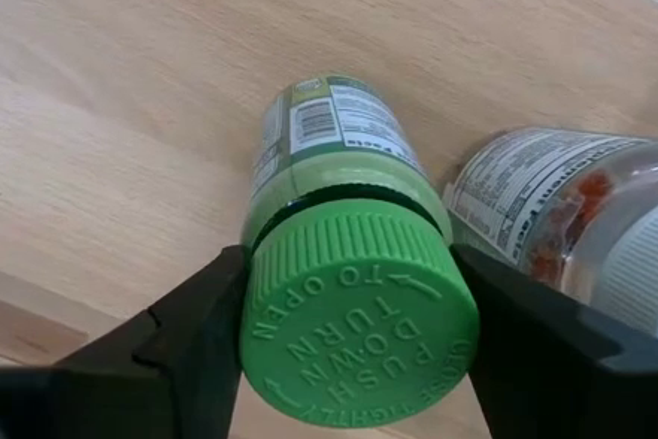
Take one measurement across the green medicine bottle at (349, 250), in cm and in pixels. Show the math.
True size ≈ 3.6 cm
Endpoints: (252, 250), (448, 250)
Size in the image = 448 - 252 = 196 px
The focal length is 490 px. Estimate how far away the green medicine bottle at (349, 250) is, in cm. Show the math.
Distance from the camera = focal length * true size / size in the image = 490 * 3.6 / 196 = 9.0 cm
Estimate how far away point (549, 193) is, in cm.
11.3
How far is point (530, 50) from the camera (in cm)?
17.6
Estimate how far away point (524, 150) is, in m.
0.14
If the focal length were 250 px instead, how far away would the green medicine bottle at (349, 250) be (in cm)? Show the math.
Distance from the camera = focal length * true size / size in the image = 250 * 3.6 / 196 = 4.6 cm
